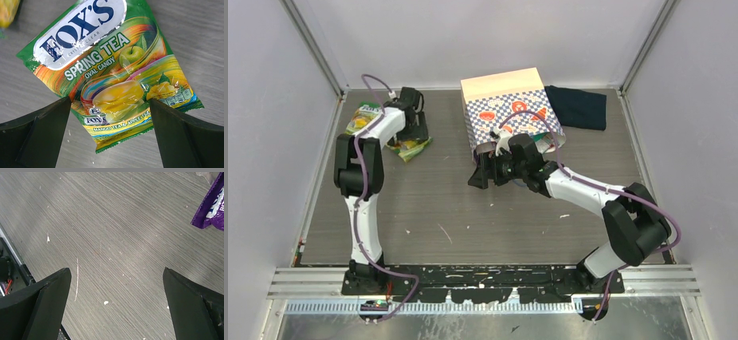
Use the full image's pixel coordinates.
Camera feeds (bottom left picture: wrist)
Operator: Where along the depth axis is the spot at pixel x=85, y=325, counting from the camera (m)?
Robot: The distance between the lens and the spot at pixel x=85, y=325 is 0.321 m.
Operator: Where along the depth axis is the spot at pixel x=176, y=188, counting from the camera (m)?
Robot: The distance between the lens and the spot at pixel x=176, y=188 is 0.227 m.
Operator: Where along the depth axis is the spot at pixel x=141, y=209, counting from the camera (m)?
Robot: The distance between the lens and the spot at pixel x=141, y=209 is 0.257 m.
